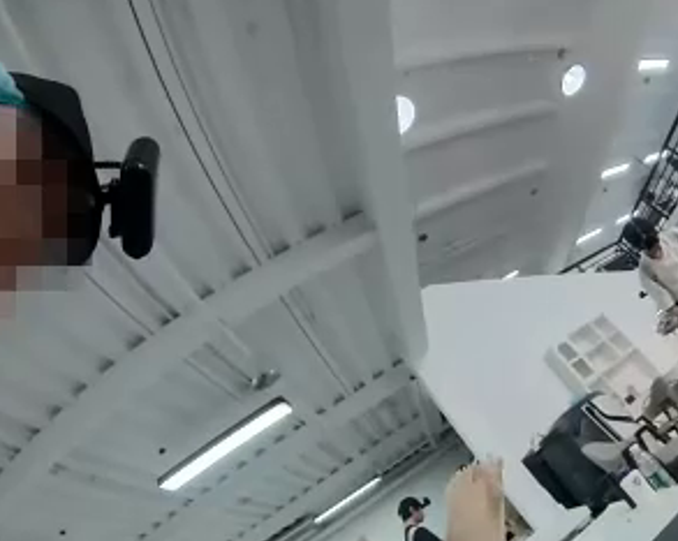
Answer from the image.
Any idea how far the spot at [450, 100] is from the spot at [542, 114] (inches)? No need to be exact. Just about 71 inches.
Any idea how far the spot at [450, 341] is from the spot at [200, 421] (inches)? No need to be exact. Just about 94 inches.
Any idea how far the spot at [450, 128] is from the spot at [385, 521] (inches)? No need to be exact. Just about 222 inches.
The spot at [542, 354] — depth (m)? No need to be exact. It's roughly 3.12 meters from the lens.
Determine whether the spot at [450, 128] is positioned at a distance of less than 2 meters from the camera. no
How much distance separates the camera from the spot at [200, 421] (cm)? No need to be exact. Around 266 centimeters.
